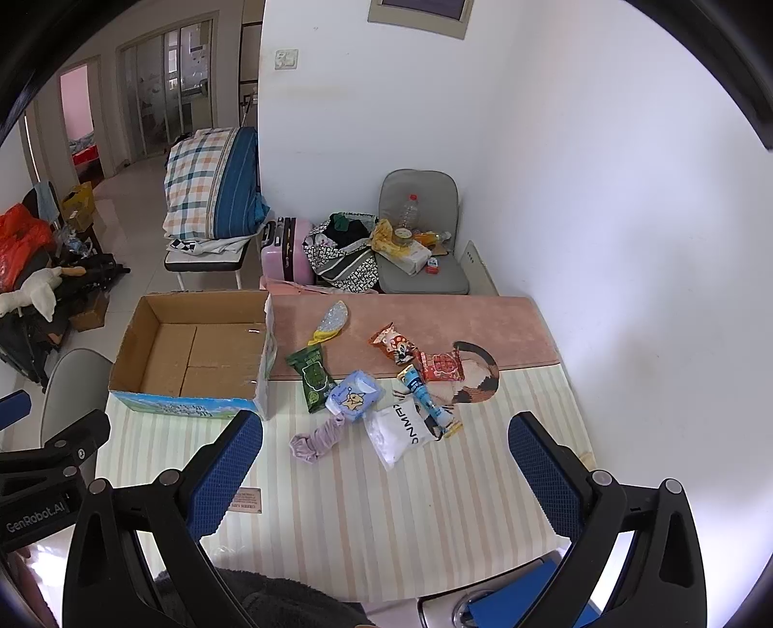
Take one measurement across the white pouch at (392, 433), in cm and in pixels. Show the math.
Real size ≈ 9.8 cm
Opposite edges: (373, 445), (420, 417)
Size in the image = √((420 − 373)² + (445 − 417)²) = 55 px
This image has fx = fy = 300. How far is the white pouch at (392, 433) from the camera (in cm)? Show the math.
Depth = focal length × real size / size in the image = 300 × 9.8 / 55 = 53.5 cm
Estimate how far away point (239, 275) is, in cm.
125.2
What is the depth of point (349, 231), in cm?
131.8
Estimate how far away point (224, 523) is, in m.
0.382
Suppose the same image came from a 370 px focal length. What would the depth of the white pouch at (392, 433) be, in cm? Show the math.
Depth = focal length × real size / size in the image = 370 × 9.8 / 55 = 65.9 cm
